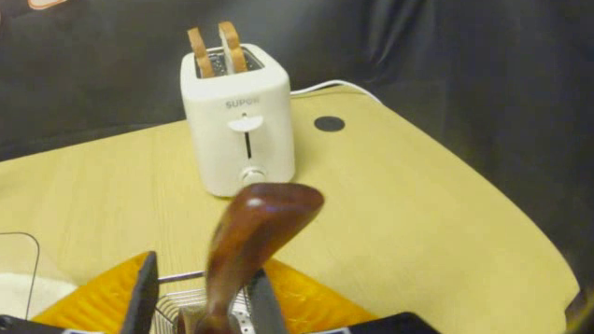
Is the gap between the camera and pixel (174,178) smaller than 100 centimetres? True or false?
True
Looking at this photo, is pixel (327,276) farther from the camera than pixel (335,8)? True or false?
False
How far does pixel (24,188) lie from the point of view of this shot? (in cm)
37.3 centimetres
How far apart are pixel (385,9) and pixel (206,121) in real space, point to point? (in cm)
57.5 centimetres
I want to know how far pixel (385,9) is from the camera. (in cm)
61.4 centimetres
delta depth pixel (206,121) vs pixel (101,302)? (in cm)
22.0 centimetres
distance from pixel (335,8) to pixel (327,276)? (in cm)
60.7 centimetres
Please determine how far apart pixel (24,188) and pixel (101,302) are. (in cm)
49.6 centimetres
